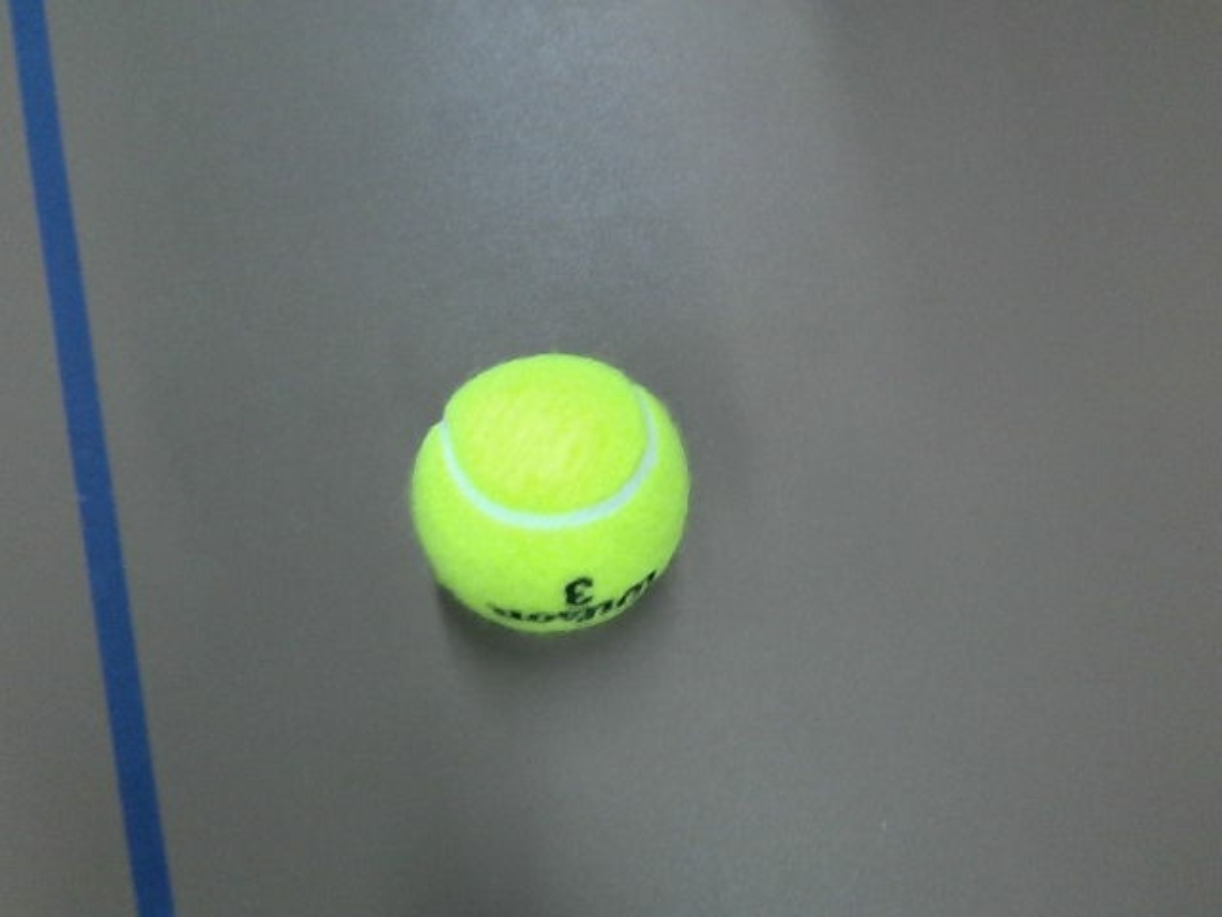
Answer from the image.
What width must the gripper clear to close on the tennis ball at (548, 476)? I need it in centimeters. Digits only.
6.2

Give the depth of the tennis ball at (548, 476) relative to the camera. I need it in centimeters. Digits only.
19.5

